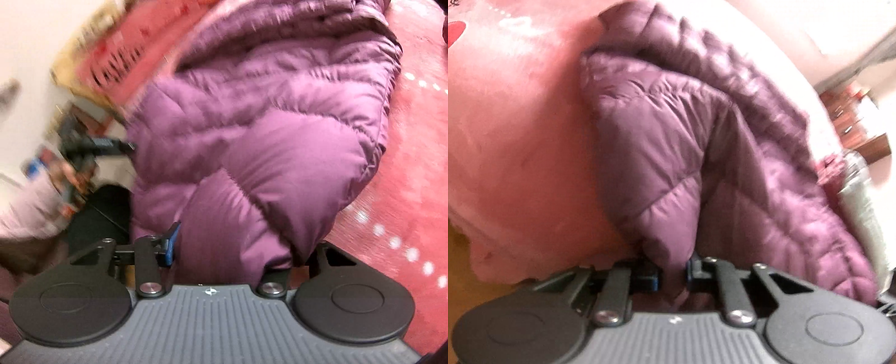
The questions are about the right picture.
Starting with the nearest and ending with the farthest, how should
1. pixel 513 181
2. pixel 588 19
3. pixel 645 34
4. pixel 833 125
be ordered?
pixel 513 181, pixel 645 34, pixel 588 19, pixel 833 125

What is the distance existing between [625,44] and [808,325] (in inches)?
10.52

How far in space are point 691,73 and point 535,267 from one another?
271mm

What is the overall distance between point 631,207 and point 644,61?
0.194 meters

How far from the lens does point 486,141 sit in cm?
14.0

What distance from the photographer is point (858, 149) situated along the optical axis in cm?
139.7

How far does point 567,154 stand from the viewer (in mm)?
172

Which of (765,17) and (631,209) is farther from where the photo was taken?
(765,17)

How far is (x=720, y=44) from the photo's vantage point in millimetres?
325

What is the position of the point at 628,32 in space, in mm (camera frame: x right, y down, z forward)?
(-48, -167, 211)

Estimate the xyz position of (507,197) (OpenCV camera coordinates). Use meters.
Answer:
(-0.132, 0.011, 0.148)

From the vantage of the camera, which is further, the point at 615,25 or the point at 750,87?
the point at 750,87

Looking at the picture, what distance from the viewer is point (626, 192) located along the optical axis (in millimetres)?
117

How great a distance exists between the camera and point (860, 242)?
448mm

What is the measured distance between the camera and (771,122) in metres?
0.335

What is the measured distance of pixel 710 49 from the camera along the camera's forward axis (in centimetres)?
30.3

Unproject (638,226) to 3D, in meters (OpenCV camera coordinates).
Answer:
(-0.017, 0.023, 0.114)

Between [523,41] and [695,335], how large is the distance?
301 mm

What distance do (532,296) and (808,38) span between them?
274.3 centimetres

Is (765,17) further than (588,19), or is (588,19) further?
(765,17)

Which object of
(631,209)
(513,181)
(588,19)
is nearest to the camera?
(631,209)

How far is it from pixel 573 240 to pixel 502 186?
7.7 centimetres

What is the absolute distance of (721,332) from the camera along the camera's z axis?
0.165ft
